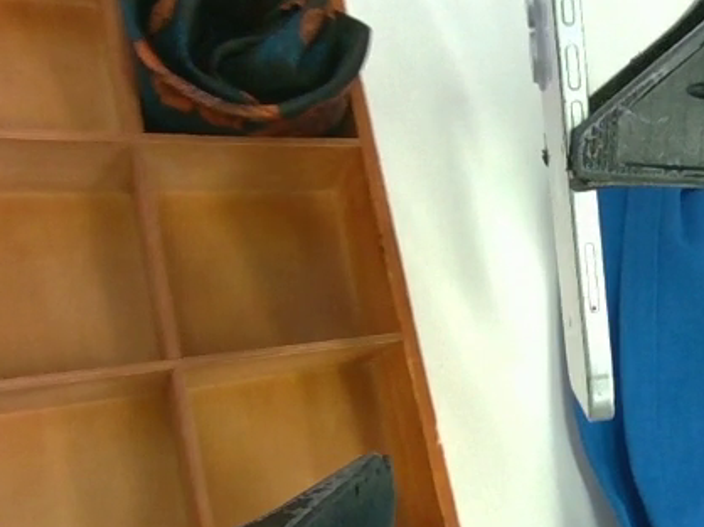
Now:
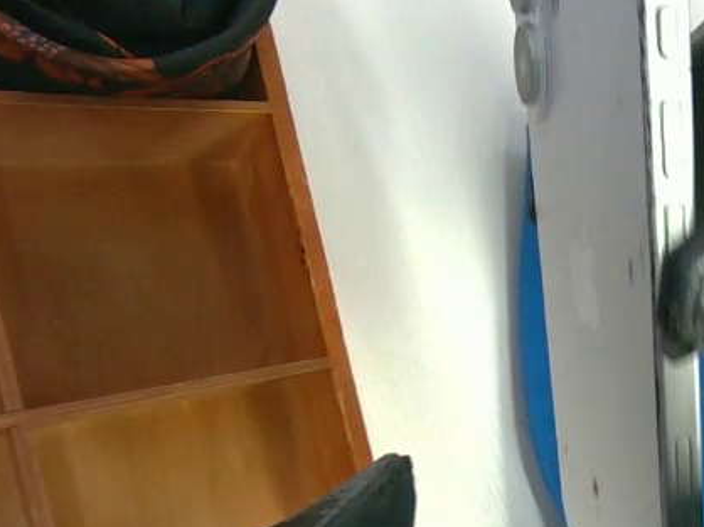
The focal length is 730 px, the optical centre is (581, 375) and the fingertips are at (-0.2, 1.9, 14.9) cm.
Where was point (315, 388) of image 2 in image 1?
[391, 357]
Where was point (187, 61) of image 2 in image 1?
[301, 106]
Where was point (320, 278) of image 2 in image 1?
[396, 271]
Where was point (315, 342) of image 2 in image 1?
[391, 320]
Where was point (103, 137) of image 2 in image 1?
[243, 169]
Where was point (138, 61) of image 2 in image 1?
[267, 106]
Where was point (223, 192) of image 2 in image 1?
[326, 214]
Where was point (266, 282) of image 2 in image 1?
[356, 278]
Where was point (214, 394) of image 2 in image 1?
[314, 362]
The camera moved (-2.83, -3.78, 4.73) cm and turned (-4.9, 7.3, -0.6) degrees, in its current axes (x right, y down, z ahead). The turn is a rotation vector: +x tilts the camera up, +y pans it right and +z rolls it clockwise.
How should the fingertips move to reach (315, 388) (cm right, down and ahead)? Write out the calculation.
Same point in image 1: (391, 357)
Lens distortion: small
Corrected for the turn = (391, 357) rotated by (4.9, -7.3, 0.6) degrees = (287, 289)
Disparity in y = 289 - 388 = -99 px
Pixels from centre = 289 - 375 = -86 px
Depth = (focal length * move down - pixels from centre * move ahead) / disparity = (730 * (-3.78) - (-86) * 4.73) / (-99) = (-2759.4 - (-406.78)) / (-99) = -2352.62 / (-99) = 23.8 cm
Right of the camera = (x - centre x) * depth / focal length = (315 - 581) * 23.8 / 730 = -8.7 cm
Down from the camera = (y - centre y) * depth / focal length = (388 - 375) * 23.8 / 730 = 0.4 cm
From the fingertips = (right, down, depth) - fingertips = (-8.7, 0.4, 23.8) - (-0.2, 1.9, 14.9) = (-8.5, -1.5, 8.9) cm
Would the fingertips close on that exact spot? no
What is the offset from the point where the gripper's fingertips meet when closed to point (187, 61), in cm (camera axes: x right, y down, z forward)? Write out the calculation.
Same point in image 1: (301, 106)
Lens distortion: small
Corrected for the turn = (301, 106) rotated by (4.9, -7.3, 0.6) degrees = (178, 9)
Disparity in y = 9 - 61 = -52 px
Pixels from centre = 9 - 375 = -366 px
Depth = (focal length * move down - pixels from centre * move ahead) / disparity = (730 * (-3.78) - (-366) * 4.73) / (-52) = (-2759.4 - (-1731.18)) / (-52) = -1028.22 / (-52) = 19.8 cm
Right of the camera = (x - centre x) * depth / focal length = (187 - 581) * 19.8 / 730 = -10.7 cm
Down from the camera = (y - centre y) * depth / focal length = (61 - 375) * 19.8 / 730 = -8.5 cm
From the fingertips = (right, down, depth) - fingertips = (-10.7, -8.5, 19.8) - (-0.2, 1.9, 14.9) = (-10.5, -10.4, 4.9) cm
Would the fingertips close on that exact spot? no
